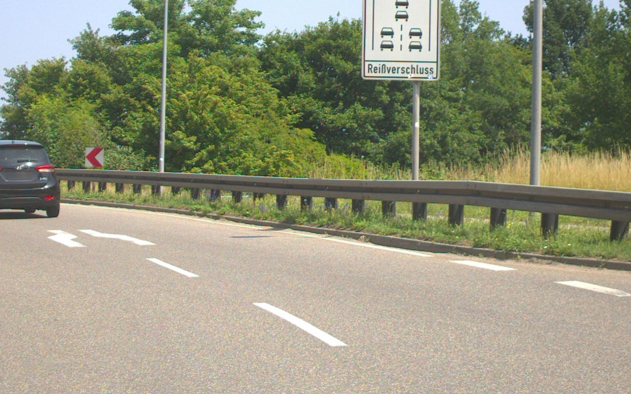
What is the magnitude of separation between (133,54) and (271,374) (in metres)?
59.7

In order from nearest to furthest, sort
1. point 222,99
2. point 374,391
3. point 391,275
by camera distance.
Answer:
point 374,391 < point 391,275 < point 222,99

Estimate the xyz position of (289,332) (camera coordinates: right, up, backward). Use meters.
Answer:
(-0.20, -1.01, -11.69)

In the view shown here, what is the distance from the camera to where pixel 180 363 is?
10.4 m

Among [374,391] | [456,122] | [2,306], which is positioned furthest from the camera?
[456,122]

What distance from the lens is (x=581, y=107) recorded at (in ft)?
229

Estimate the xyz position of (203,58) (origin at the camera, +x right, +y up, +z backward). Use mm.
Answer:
(-4138, 5116, -57570)

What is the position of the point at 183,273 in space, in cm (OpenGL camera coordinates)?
(-143, -83, -1685)

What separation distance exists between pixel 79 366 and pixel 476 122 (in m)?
57.6

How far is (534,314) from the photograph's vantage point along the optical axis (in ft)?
41.6

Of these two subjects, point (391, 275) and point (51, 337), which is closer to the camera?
point (51, 337)

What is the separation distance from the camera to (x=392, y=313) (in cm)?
1292

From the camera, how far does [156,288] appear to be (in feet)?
50.2

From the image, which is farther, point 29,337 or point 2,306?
point 2,306

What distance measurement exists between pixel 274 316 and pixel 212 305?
1.02m

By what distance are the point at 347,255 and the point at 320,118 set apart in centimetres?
4831

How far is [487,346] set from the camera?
10949 mm

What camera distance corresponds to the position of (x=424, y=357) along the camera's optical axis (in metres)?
10.4

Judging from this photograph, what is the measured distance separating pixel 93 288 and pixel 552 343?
19.2 feet

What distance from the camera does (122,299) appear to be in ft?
47.3

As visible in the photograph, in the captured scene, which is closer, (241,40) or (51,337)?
(51,337)

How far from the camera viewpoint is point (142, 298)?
1441cm

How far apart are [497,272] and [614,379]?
6.99 m
